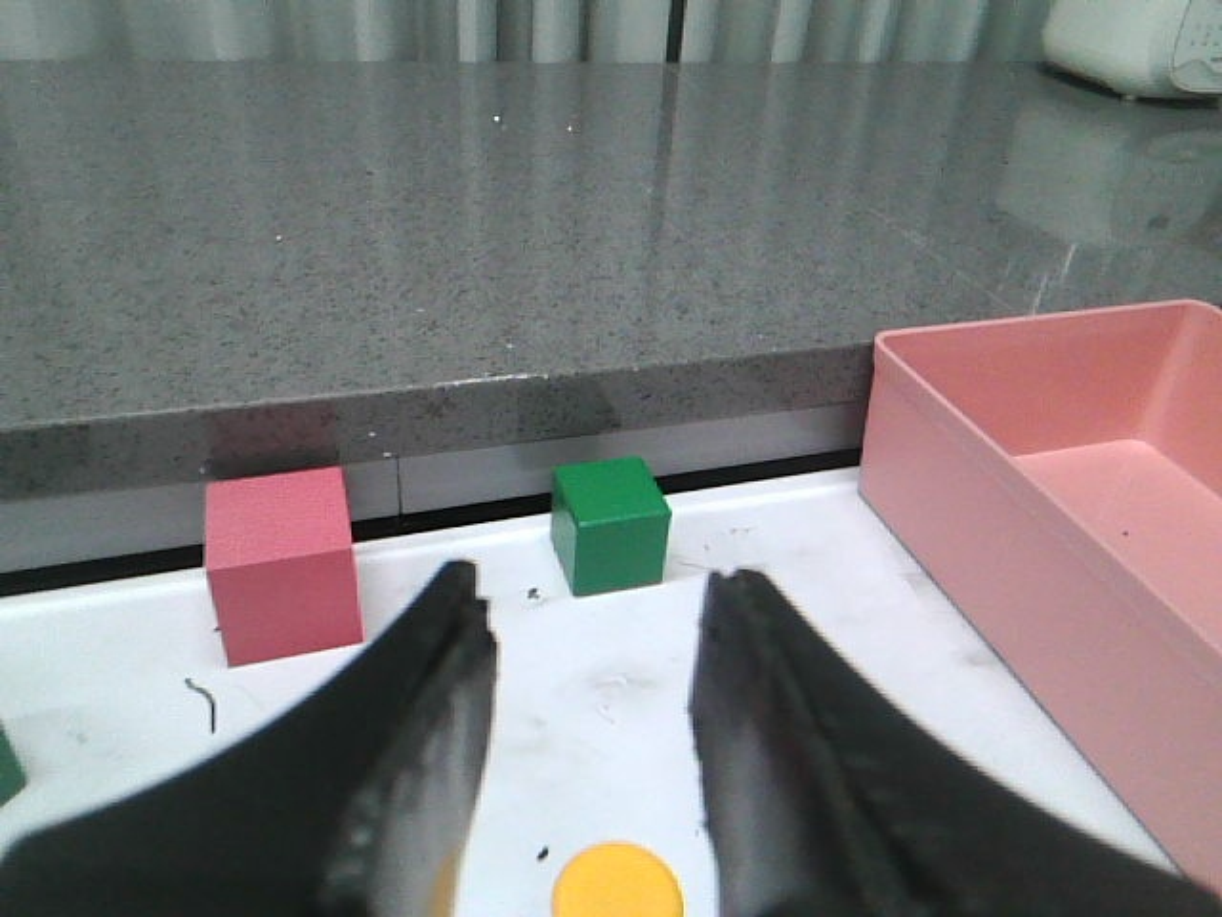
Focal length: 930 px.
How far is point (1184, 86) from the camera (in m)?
1.020
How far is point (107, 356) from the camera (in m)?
0.452
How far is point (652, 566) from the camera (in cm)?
47.5
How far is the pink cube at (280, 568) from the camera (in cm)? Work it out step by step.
Real size ≈ 8.2 cm
Edge pixels: (268, 475), (291, 654)
Size in pixels = √((291 - 268)² + (654 - 475)²) = 180 px
Depth = focal length × real size / size in pixels = 930 × 8.2 / 180 = 42.4 cm
